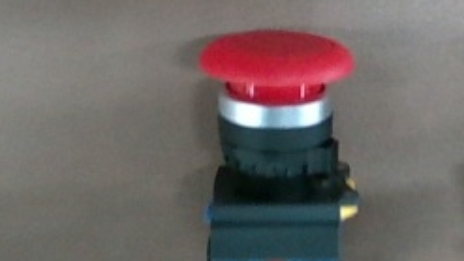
- Please tell me the depth of the red cap as seen from the camera. [cm]
- About 17.7 centimetres
- Length of the red cap? [cm]
- About 3.7 centimetres
